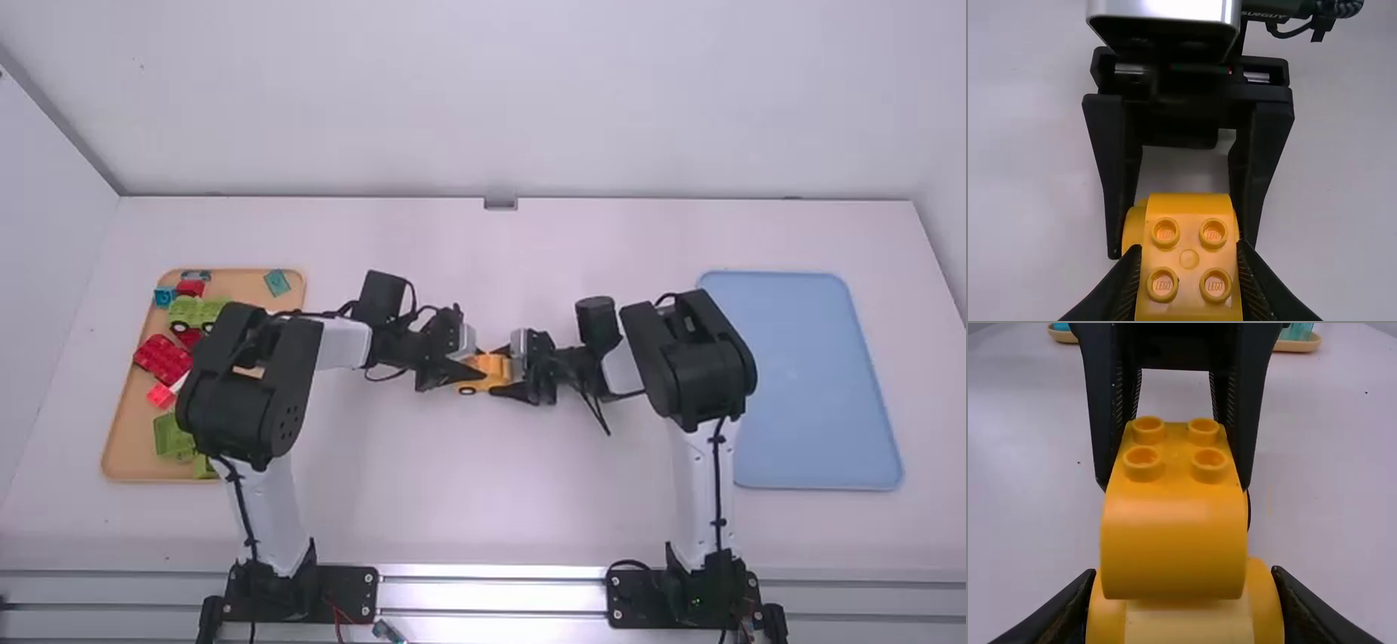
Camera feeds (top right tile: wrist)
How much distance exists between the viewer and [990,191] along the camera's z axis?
0.558ft

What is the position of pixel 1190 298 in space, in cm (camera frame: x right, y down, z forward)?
(0.1, 4.0, 7.8)

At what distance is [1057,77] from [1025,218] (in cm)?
14.3

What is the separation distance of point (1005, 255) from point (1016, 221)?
0.068 ft

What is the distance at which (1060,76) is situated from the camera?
0.243 meters

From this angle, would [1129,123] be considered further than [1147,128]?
No

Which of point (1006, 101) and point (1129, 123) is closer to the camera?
point (1129, 123)

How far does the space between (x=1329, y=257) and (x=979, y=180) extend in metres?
0.227

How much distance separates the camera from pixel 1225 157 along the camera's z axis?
188 mm

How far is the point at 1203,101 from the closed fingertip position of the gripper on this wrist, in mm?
71

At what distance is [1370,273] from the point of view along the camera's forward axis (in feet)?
0.466

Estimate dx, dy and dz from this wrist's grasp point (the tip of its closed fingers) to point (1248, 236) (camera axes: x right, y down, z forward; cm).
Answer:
(2.8, 0.1, 3.0)

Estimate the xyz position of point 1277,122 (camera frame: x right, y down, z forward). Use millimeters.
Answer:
(42, -19, 121)

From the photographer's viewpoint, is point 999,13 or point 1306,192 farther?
point 999,13

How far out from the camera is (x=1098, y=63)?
0.129m

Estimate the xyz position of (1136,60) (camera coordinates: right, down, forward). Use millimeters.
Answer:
(-25, -49, 125)

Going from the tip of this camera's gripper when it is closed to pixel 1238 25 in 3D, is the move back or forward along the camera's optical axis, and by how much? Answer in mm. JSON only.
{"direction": "back", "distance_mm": 20}

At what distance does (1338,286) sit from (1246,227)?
0.065 metres

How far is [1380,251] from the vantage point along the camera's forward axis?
149 mm

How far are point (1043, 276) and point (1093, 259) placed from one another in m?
0.027

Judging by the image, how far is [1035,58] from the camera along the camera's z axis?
260 millimetres

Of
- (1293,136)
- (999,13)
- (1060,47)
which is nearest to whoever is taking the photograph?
(1293,136)

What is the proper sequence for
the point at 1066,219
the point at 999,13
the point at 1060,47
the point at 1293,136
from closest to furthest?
the point at 1066,219
the point at 1293,136
the point at 1060,47
the point at 999,13

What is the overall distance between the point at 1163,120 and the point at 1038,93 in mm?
146

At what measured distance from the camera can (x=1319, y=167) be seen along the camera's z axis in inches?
7.25

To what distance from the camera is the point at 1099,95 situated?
0.400ft

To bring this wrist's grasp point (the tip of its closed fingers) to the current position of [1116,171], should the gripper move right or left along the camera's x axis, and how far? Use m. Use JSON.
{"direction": "left", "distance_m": 0.034}
